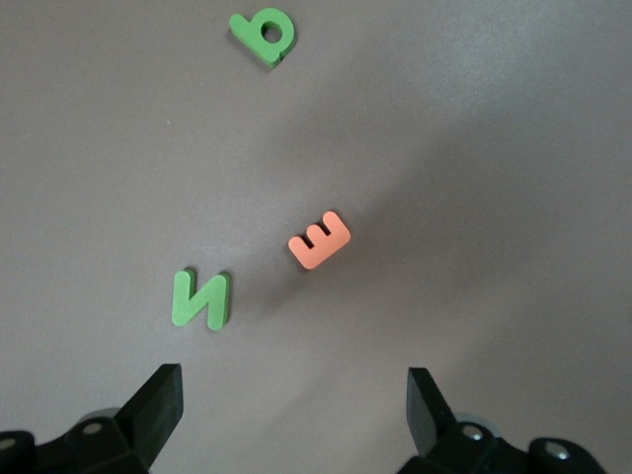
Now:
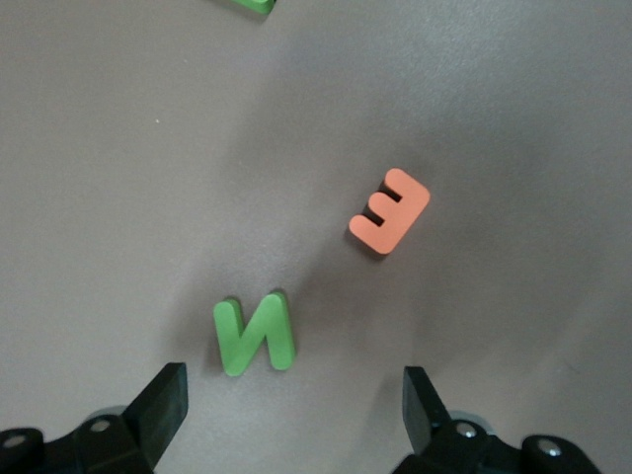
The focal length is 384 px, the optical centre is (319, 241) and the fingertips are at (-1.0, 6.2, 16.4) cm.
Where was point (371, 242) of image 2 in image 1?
[301, 258]
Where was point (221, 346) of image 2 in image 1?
[174, 301]
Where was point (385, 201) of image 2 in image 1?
[318, 233]
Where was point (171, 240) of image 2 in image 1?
[156, 214]
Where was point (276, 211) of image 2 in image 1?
[241, 216]
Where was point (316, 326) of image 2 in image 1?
[247, 305]
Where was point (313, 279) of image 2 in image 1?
[253, 272]
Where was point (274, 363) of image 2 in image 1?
[209, 323]
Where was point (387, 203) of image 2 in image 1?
[319, 234]
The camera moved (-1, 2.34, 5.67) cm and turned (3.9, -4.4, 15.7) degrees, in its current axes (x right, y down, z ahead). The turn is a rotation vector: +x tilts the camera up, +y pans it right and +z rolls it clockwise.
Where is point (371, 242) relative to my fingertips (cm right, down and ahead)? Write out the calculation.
Match in image 1: (301, 258)
Lens distortion: small
Corrected for the turn = (301, 258) rotated by (-3.9, 4.4, -15.7) degrees = (339, 284)
Parallax in y = 284 - 242 = 42 px
Pixels from centre = 284 - 241 = 43 px
Depth = (focal length · move down - pixels from centre · move ahead) / parallax = (384 · 2.34 - 43 · 5.67) / 42 = (898.56 - 243.81) / 42 = 654.75 / 42 = 15.6 cm
Right of the camera = (x - centre x) · depth / focal length = (371 - 319) · 15.6 / 384 = 2.1 cm
Down from the camera = (y - centre y) · depth / focal length = (242 - 241) · 15.6 / 384 = 0.0 cm
From the fingertips = (right, down, depth) - fingertips = (2.1, 0.0, 15.6) - (-1.0, 6.2, 16.4) = (3.1, -6.2, -0.8) cm
If I closed now, would that point be between the fingertips? no
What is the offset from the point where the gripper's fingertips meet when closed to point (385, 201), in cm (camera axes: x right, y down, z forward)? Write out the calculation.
Match in image 1: (318, 233)
Lens distortion: small
Corrected for the turn = (318, 233) rotated by (-3.9, 4.4, -15.7) degrees = (349, 255)
Parallax in y = 255 - 201 = 54 px
Pixels from centre = 255 - 241 = 14 px
Depth = (focal length · move down - pixels from centre · move ahead) / parallax = (384 · 2.34 - 14 · 5.67) / 54 = (898.56 - 79.38) / 54 = 819.18 / 54 = 15.2 cm
Right of the camera = (x - centre x) · depth / focal length = (385 - 319) · 15.2 / 384 = 2.6 cm
Down from the camera = (y - centre y) · depth / focal length = (201 - 241) · 15.2 / 384 = -1.6 cm
From the fingertips = (right, down, depth) - fingertips = (2.6, -1.6, 15.2) - (-1.0, 6.2, 16.4) = (3.6, -7.8, -1.2) cm
If I closed now, would that point be between the fingertips? no
